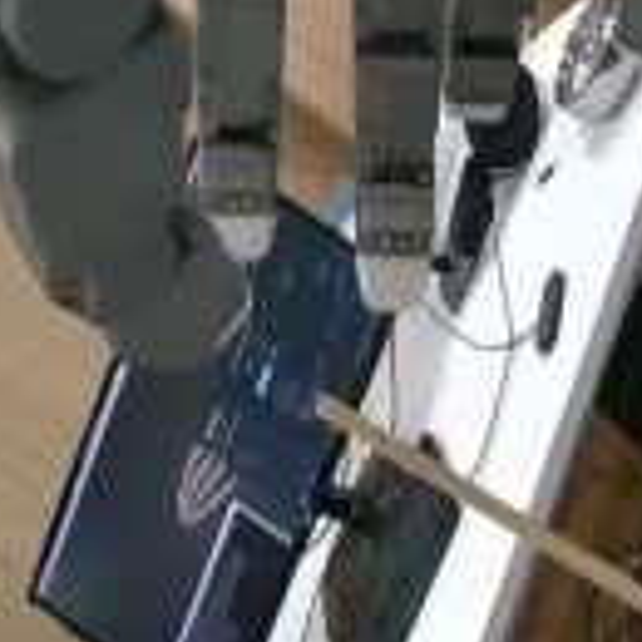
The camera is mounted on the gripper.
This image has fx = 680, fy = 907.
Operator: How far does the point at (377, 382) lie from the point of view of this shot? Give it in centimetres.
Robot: 115.6 cm
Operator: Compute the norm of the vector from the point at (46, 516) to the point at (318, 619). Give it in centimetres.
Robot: 208.1 cm
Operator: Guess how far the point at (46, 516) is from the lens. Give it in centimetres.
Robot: 279.2 cm
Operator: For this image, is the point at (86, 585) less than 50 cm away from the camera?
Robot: no
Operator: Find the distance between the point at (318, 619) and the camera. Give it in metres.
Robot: 1.031 m
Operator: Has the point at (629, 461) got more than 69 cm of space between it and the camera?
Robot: yes
